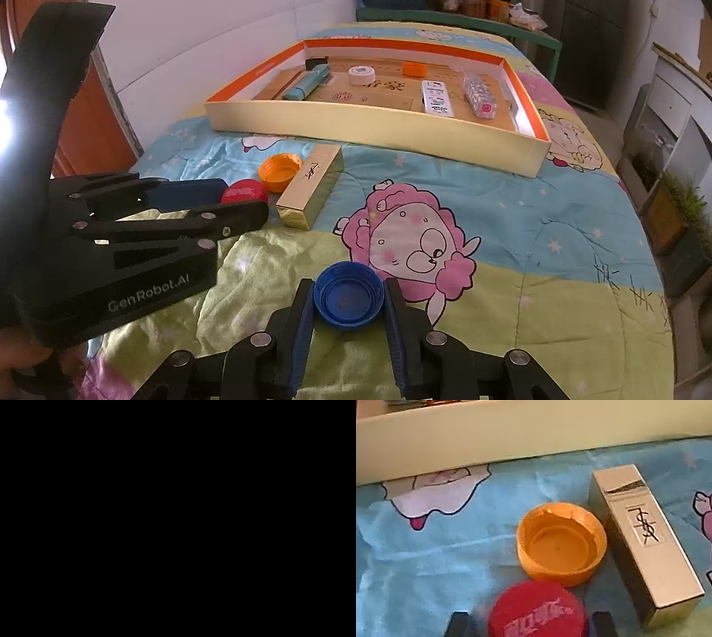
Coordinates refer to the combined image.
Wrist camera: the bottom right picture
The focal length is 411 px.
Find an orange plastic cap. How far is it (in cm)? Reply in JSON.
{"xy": [561, 543], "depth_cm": 14.5}
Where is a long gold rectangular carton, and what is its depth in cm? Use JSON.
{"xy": [646, 543], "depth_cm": 13.2}
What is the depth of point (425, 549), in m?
0.144
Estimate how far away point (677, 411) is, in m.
0.176
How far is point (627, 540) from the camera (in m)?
0.133
